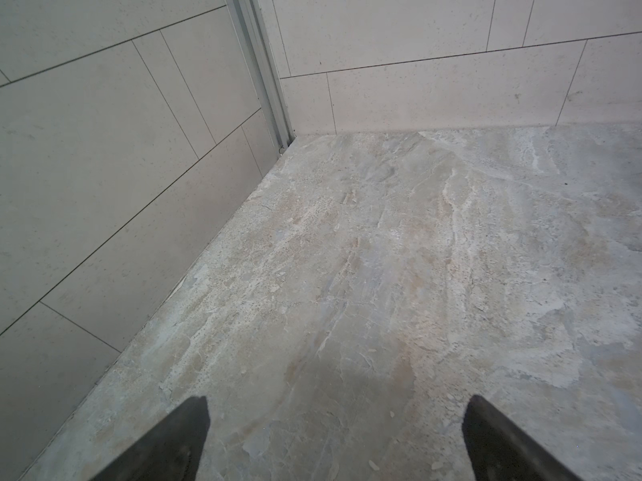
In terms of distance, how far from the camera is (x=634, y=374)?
13.4 cm

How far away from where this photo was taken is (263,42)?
416mm

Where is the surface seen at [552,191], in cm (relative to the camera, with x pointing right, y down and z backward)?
(21.1, -4.2, -23.5)

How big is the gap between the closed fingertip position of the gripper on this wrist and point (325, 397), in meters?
0.082

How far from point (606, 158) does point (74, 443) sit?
0.491 meters

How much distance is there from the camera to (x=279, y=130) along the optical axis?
0.474m

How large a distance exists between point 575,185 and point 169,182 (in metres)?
0.414

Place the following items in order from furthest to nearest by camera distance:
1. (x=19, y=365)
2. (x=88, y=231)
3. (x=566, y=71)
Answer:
(x=566, y=71) → (x=88, y=231) → (x=19, y=365)

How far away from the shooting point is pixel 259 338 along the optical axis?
207 mm

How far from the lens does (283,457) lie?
149 mm

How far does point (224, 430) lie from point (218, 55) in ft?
1.319

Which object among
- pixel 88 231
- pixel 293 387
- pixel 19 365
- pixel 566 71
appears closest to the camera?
pixel 293 387

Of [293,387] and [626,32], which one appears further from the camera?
[626,32]

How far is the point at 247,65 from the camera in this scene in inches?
16.53

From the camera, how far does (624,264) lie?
0.573 feet

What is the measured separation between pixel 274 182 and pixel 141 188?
146 millimetres

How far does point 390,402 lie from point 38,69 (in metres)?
0.336

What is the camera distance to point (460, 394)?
14.8 centimetres

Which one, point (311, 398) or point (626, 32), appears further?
point (626, 32)

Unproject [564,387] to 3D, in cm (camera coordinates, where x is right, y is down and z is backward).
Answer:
(13.5, 7.6, -13.8)

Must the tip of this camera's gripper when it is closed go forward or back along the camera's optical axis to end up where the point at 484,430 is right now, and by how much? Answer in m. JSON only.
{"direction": "back", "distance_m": 0.019}

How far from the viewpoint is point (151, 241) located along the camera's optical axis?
30.8 centimetres

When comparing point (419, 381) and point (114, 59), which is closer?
point (419, 381)

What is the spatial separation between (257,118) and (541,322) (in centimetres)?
43.4

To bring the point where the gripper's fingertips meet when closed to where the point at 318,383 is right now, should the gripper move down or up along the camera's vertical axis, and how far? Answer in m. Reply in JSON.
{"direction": "down", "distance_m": 0.033}

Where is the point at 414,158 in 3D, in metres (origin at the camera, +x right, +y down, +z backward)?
(0.114, -0.092, -0.323)

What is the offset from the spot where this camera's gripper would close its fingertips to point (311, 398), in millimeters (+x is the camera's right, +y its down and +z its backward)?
(-11, 39, -74)
